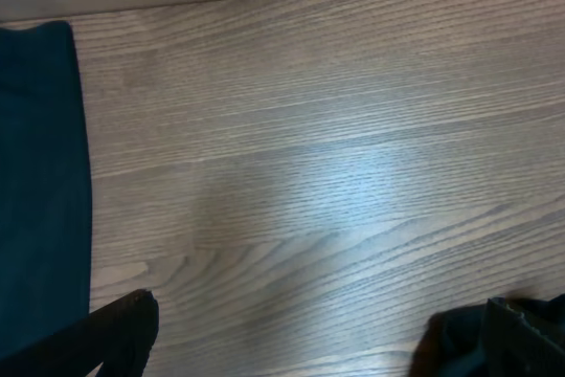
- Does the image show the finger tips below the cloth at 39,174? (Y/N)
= Y
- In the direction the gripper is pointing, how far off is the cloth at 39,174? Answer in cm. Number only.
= 21.9
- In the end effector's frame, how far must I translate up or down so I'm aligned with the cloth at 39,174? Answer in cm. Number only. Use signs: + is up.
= -5.4
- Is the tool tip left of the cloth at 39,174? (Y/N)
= N
